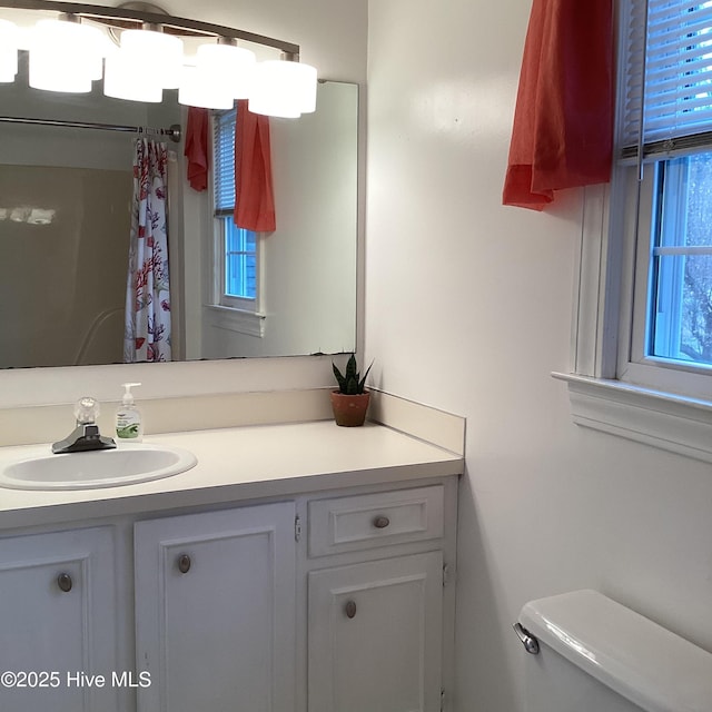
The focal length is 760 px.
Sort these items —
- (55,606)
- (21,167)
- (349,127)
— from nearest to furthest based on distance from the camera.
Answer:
1. (55,606)
2. (21,167)
3. (349,127)

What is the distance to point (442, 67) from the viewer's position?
187 cm

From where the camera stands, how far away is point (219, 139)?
6.82ft

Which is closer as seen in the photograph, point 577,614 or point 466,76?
point 577,614

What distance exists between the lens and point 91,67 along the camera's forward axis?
191cm

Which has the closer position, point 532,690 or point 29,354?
point 532,690

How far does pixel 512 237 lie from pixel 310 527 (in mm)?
784

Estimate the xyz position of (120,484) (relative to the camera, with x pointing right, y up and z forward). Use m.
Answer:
(-0.49, -0.27, 1.59)

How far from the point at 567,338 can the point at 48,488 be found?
1.09 m

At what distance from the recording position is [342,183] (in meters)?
2.27

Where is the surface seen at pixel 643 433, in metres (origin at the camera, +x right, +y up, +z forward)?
(0.50, -0.13, 1.31)

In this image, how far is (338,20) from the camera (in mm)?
2215

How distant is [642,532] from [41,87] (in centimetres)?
170

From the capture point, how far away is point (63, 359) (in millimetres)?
1983

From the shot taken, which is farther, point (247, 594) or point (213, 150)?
point (213, 150)

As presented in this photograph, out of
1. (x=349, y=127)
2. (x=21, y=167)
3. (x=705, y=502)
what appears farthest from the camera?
(x=349, y=127)

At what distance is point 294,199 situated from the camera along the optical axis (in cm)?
222

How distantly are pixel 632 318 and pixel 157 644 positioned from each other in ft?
3.81

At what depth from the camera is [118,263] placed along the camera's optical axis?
2.00 m

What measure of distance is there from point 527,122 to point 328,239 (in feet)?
3.16

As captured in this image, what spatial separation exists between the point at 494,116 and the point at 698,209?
1.88 feet

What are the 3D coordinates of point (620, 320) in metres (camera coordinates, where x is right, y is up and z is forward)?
(0.49, 0.06, 1.40)

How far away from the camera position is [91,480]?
184 centimetres
